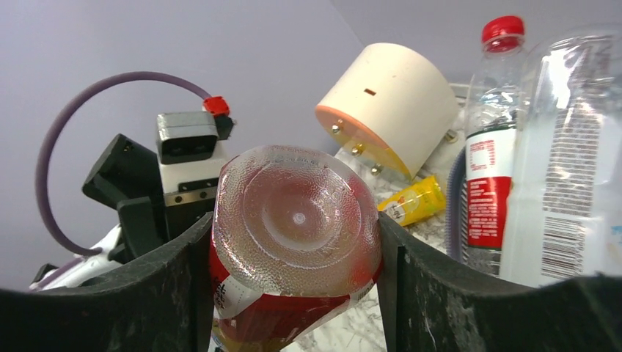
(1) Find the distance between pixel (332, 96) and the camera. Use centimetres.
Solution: 60.8 centimetres
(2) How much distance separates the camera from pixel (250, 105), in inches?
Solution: 31.7 inches
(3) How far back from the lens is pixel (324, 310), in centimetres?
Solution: 11.0 centimetres
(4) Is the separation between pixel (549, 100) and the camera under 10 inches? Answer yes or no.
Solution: yes
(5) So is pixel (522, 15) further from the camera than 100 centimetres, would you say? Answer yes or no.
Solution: no
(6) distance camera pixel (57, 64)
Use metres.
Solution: 0.596 metres
